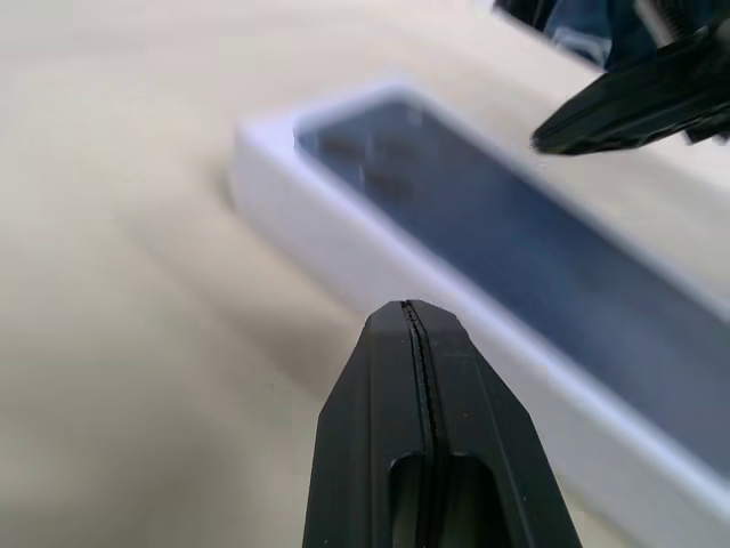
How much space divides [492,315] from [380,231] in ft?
0.114

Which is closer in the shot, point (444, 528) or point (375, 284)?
point (444, 528)

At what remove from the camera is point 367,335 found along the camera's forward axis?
7.7 centimetres

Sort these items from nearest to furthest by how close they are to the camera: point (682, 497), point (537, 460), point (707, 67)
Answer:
point (537, 460), point (682, 497), point (707, 67)

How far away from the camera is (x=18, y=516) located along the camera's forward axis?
0.268ft

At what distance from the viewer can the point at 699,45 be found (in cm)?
14.3

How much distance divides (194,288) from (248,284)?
15 millimetres

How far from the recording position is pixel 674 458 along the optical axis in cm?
10.3

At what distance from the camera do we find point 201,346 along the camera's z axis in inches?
4.53

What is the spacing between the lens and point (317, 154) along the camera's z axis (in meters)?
0.131

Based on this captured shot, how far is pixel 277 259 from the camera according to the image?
0.140 meters

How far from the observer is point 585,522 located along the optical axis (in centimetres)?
10.9

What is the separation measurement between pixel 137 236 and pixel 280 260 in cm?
4.2

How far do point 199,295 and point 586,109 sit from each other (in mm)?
148

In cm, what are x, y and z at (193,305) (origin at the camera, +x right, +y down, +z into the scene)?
(-4.7, 0.8, 12.2)

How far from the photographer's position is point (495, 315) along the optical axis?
0.359 feet

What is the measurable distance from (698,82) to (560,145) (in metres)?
0.045

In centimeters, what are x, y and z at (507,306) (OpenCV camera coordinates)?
(3.6, 0.7, 11.4)

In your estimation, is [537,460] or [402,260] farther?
[402,260]

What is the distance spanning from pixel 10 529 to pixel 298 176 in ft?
0.314

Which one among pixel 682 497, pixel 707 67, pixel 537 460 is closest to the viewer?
pixel 537 460

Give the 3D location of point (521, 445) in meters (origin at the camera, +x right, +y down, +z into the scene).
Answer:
(0.021, 0.023, 0.060)

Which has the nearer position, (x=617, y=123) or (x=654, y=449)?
(x=654, y=449)
